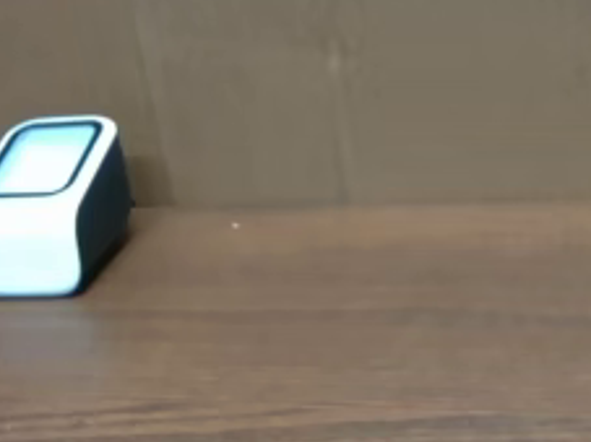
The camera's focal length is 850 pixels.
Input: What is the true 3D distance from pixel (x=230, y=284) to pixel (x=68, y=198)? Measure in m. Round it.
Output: ~0.12m
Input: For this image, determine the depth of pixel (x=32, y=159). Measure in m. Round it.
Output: ~0.61m
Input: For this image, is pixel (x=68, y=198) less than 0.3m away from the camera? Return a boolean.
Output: False
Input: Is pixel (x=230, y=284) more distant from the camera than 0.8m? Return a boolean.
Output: False
